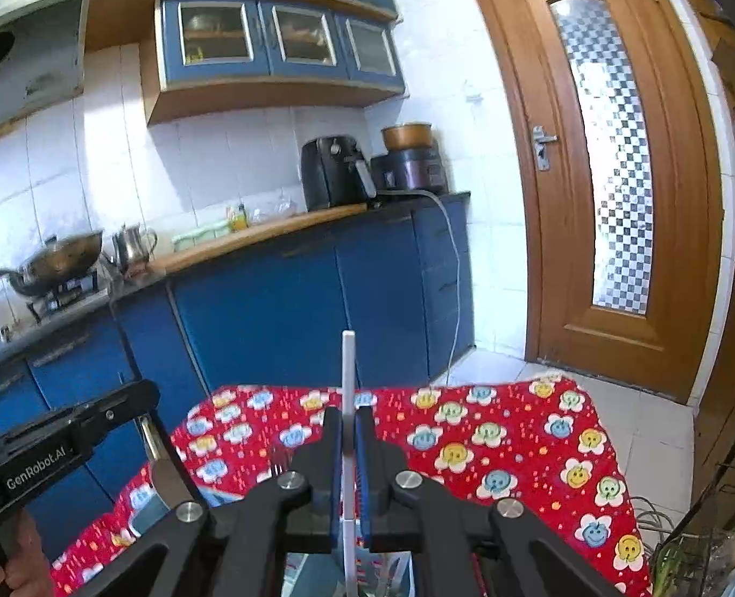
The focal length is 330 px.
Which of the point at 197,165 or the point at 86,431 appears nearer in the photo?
the point at 86,431

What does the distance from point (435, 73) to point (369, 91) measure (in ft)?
1.047

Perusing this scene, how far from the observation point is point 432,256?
128.6 centimetres

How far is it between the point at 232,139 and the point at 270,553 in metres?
1.397

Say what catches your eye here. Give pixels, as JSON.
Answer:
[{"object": "white chopstick", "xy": [348, 368]}]

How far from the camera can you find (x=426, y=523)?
60 mm

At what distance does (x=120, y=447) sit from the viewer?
0.546 m

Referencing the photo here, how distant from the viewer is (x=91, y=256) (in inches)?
25.20

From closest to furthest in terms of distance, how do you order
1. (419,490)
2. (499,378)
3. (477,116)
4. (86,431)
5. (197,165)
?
(419,490) < (86,431) < (197,165) < (477,116) < (499,378)

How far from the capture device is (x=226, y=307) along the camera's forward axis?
0.727 meters

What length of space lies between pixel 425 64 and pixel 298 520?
1.687m

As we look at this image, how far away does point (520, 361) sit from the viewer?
1469mm

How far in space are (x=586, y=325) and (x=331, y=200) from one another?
1.147m

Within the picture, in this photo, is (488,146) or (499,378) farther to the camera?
(499,378)

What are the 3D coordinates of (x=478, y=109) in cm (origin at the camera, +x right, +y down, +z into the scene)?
(48.2, -82.1, 119.8)

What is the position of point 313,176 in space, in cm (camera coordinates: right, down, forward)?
(-19.4, -46.2, 117.3)

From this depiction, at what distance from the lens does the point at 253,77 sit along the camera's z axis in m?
0.862

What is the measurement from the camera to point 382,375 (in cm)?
116.1
